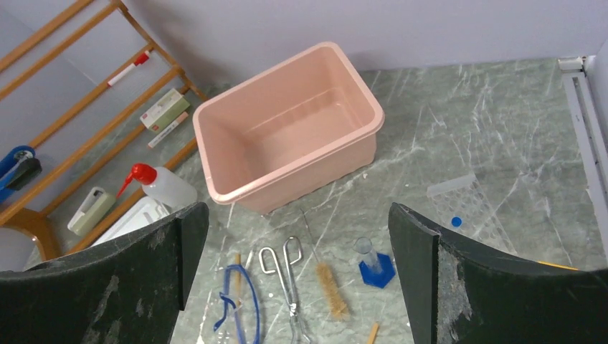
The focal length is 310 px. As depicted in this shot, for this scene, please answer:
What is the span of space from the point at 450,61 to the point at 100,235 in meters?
0.821

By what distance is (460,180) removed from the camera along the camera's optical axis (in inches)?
19.30

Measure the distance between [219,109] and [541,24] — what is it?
1.914ft

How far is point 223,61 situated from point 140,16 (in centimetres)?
18.8

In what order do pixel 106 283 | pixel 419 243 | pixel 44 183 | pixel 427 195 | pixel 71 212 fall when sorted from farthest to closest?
pixel 71 212 → pixel 44 183 → pixel 427 195 → pixel 419 243 → pixel 106 283

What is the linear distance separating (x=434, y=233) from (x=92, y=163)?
914mm

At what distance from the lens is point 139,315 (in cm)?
9.3

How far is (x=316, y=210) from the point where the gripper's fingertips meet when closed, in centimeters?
42.6

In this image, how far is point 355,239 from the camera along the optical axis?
0.528m

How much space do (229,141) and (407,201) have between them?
1.175 ft

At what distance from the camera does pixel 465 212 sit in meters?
0.484

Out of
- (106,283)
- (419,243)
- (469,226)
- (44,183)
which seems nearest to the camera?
(106,283)

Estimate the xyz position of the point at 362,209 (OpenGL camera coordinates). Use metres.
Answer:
(0.093, -0.069, -0.549)

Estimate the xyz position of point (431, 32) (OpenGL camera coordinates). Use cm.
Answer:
(22.8, 25.7, -57.5)

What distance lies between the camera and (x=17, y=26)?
28.41 inches

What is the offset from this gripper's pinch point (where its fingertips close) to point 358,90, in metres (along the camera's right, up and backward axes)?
(0.083, 0.147, -0.349)

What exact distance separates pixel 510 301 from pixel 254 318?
1.714 ft

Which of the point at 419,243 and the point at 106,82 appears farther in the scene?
the point at 106,82

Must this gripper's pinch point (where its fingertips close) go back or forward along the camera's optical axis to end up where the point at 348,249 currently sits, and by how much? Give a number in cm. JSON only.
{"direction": "forward", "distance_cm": 37.5}

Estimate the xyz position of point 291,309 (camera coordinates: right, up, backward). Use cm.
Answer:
(-3.0, -22.5, -50.4)

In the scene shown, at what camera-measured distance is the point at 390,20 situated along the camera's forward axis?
567mm

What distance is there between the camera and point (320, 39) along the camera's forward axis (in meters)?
0.634

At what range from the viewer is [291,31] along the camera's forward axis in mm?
626

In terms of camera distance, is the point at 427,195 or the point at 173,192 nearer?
the point at 427,195

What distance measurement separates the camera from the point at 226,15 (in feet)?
2.028

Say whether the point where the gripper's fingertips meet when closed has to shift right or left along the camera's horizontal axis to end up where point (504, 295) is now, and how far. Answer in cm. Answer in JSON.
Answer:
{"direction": "right", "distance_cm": 4.5}
